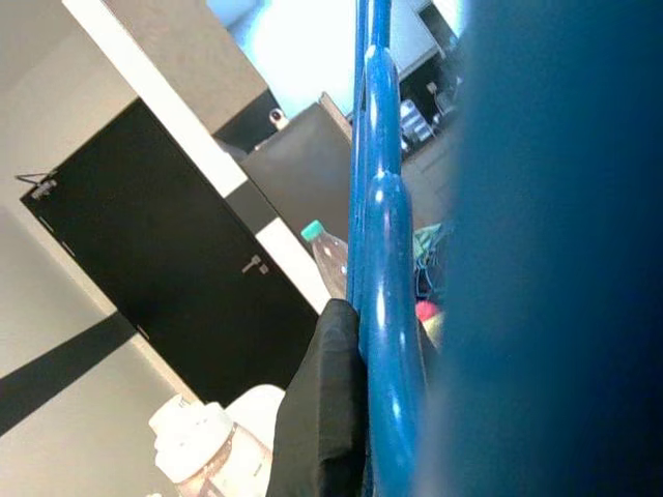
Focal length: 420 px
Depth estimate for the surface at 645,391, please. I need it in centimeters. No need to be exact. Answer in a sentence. From the viewpoint of this photo, the surface at 645,391 is 5cm away.
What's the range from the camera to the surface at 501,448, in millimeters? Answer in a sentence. From where the picture was taken, the surface at 501,448 is about 51mm away.
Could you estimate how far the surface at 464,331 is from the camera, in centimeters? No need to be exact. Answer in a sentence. In camera coordinates, the surface at 464,331 has a depth of 6cm.
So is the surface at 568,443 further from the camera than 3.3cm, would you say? Yes
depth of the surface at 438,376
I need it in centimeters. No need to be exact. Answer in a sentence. The distance between the lens and the surface at 438,376 is 6cm.
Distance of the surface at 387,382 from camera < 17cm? Yes
